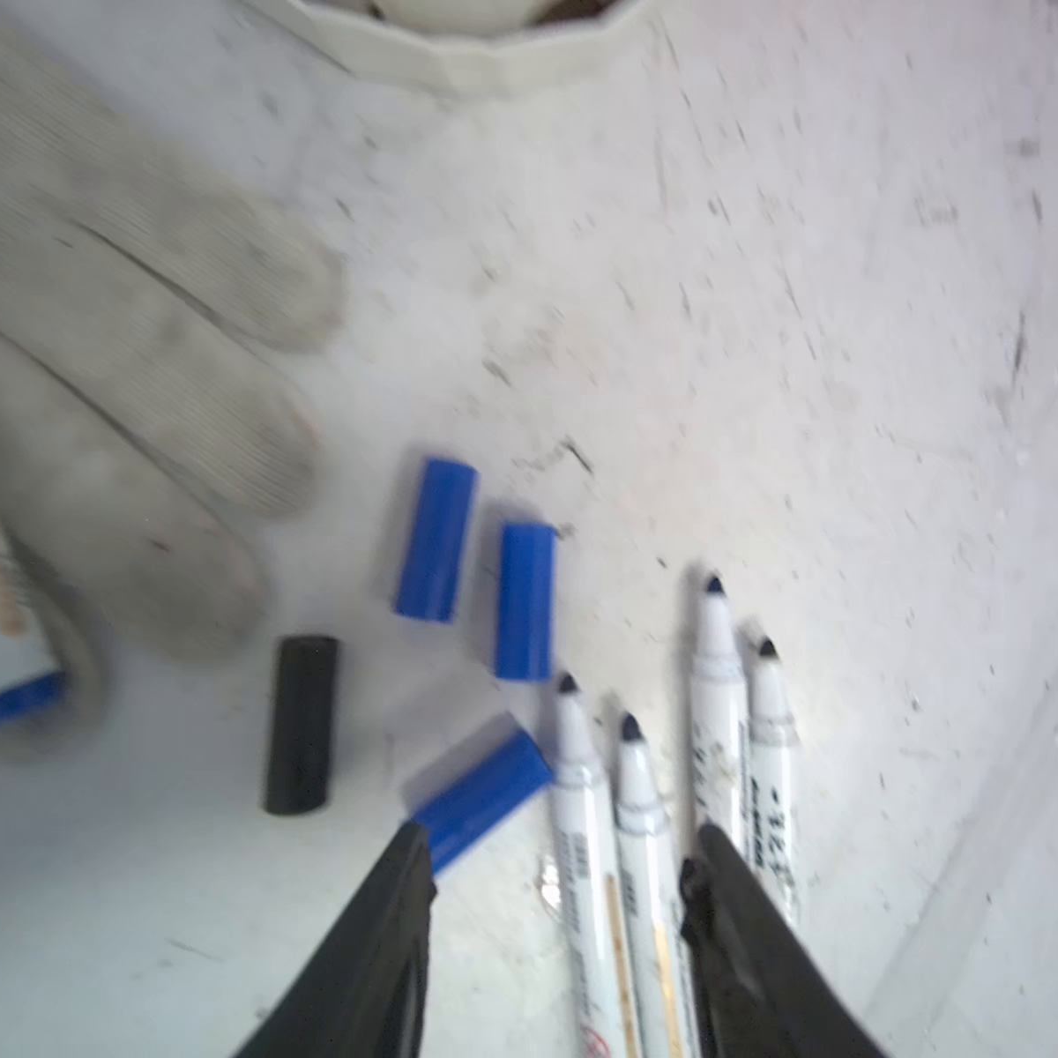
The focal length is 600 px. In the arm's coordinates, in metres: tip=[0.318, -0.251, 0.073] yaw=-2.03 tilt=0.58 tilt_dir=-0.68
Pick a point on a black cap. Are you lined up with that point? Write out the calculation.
Black cap: at (303, 723)
Where the gripper would land: (532, 777)
Offset right in the picture ≈ -0.049 m
Offset up in the picture ≈ 0.014 m
Picture right, in the arm's axes = (cos(yaw), sin(yaw)) = (cos(-2.03), sin(-2.03)) = (-0.443, -0.896)
Picture up, in the arm's axes = (-sin(yaw), cos(yaw)) = (0.896, -0.443)
Move = offset right × picture right + offset up × picture up = -0.049 × (-0.443, -0.896) + 0.014 × (0.896, -0.443) = (0.034, 0.038) m
Target = tip + move = (0.318, -0.251) + (0.034, 0.038) = (0.352, -0.213) m
Distance to move = √(0.034² + 0.038²) = 0.051 m
Lined up (within 0.02 m)? 0.051 ≥ 0.02, so no
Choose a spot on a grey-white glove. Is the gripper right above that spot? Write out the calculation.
Grey-white glove: at (100, 367)
Where the gripper would land: (532, 777)
Offset right in the picture ≈ -0.093 m
Offset up in the picture ≈ 0.084 m
Picture right, in the arm's axes = (cos(yaw), sin(yaw)) = (cos(-2.03), sin(-2.03)) = (-0.443, -0.896)
Picture up, in the arm's axes = (-sin(yaw), cos(yaw)) = (0.896, -0.443)
Move = offset right × picture right + offset up × picture up = -0.093 × (-0.443, -0.896) + 0.084 × (0.896, -0.443) = (0.116, 0.046) m
Target = tip + move = (0.318, -0.251) + (0.116, 0.046) = (0.434, -0.205) m
Distance to move = √(0.116² + 0.046²) = 0.125 m
Lined up (within 0.02 m)? 0.125 ≥ 0.02, so no
